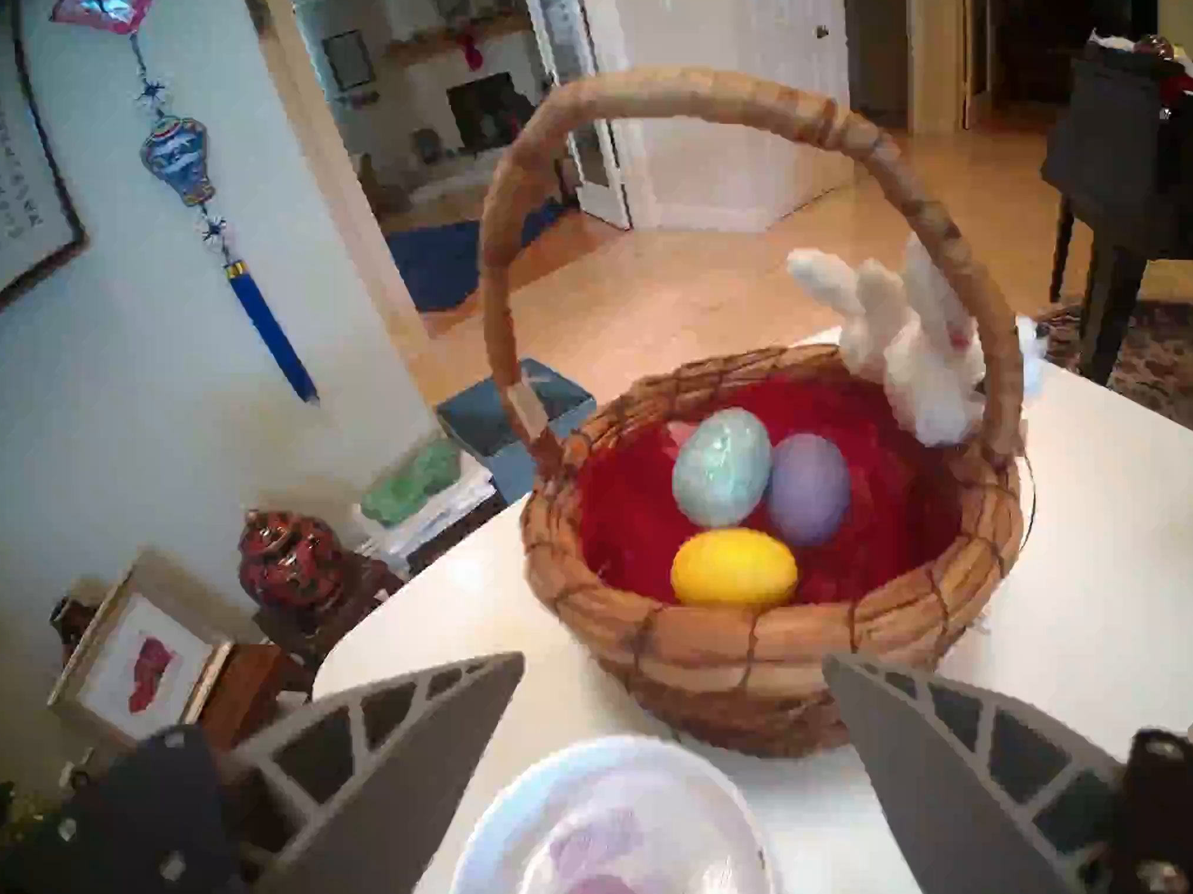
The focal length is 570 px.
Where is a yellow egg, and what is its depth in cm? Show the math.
Location: (733, 567)
Edge pixels: (672, 563), (798, 572)
Apparent size = √((798 − 672)² + (572 − 563)²) = 126 px
Real size ≈ 5.2 cm
Depth = focal length × real size / apparent size = 570 × 5.2 / 126 = 23.5 cm
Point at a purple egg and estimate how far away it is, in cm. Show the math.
Location: (809, 486)
Edge pixels: (800, 547), (817, 435)
Apparent size = √((817 − 800)² + (547 − 435)²) = 113 px
Real size ≈ 5.2 cm
Depth = focal length × real size / apparent size = 570 × 5.2 / 113 = 26.2 cm
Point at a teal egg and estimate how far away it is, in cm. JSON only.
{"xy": [722, 466], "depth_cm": 23.7}
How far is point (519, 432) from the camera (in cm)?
28.3
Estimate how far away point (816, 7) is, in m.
2.73
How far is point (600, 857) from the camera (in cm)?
26.0
